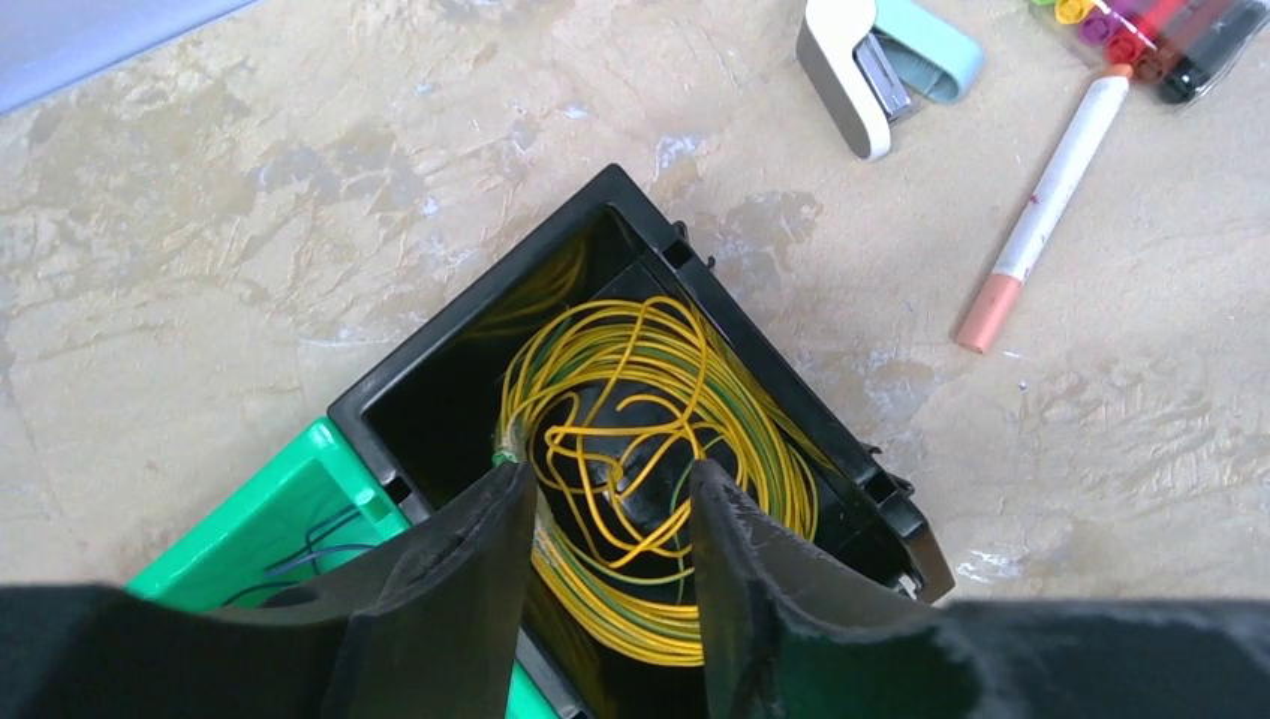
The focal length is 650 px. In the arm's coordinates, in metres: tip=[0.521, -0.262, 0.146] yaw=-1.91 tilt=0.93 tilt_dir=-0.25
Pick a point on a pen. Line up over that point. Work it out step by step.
Pen: pixel (1109, 89)
Going straight down, the gripper lands at: (649, 456)
Error right in the picture ~ 0.175 m
Error up in the picture ~ 0.141 m
Picture right, in the arm's axes = (cos(yaw), sin(yaw)) = (cos(-1.91), sin(-1.91)) = (-0.333, -0.943)
Picture up, in the arm's axes = (-sin(yaw), cos(yaw)) = (0.943, -0.333)
Move = error right * picture right + error up * picture up = 0.175 * (-0.333, -0.943) + 0.141 * (0.943, -0.333) = (0.075, -0.212) m
Target = tip + move = (0.521, -0.262) + (0.075, -0.212) = (0.596, -0.474) m
Distance to move = sqrt(0.075**2 + (-0.212)**2) = 0.225 m
Already lined up (within 0.02 m)? 0.225 >= 0.02, so no
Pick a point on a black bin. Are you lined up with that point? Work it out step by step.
Black bin: pixel (605, 250)
Going straight down, the gripper lands at: (649, 456)
Error right in the picture ~ -0.015 m
Error up in the picture ~ 0.073 m
Picture right, in the arm's axes = (cos(yaw), sin(yaw)) = (cos(-1.91), sin(-1.91)) = (-0.333, -0.943)
Picture up, in the arm's axes = (-sin(yaw), cos(yaw)) = (0.943, -0.333)
Move = error right * picture right + error up * picture up = -0.015 * (-0.333, -0.943) + 0.073 * (0.943, -0.333) = (0.074, -0.010) m
Target = tip + move = (0.521, -0.262) + (0.074, -0.010) = (0.595, -0.272) m
Distance to move = sqrt(0.074**2 + (-0.010)**2) = 0.075 m
Lined up (within 0.02 m)? 0.075 >= 0.02, so no
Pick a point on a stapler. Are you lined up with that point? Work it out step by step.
Stapler: pixel (879, 45)
Going straight down, the gripper lands at: (649, 456)
Error right in the picture ~ 0.089 m
Error up in the picture ~ 0.161 m
Picture right, in the arm's axes = (cos(yaw), sin(yaw)) = (cos(-1.91), sin(-1.91)) = (-0.333, -0.943)
Picture up, in the arm's axes = (-sin(yaw), cos(yaw)) = (0.943, -0.333)
Move = error right * picture right + error up * picture up = 0.089 * (-0.333, -0.943) + 0.161 * (0.943, -0.333) = (0.122, -0.138) m
Target = tip + move = (0.521, -0.262) + (0.122, -0.138) = (0.643, -0.400) m
Distance to move = sqrt(0.122**2 + (-0.138)**2) = 0.184 m
Lined up (within 0.02 m)? 0.184 >= 0.02, so no
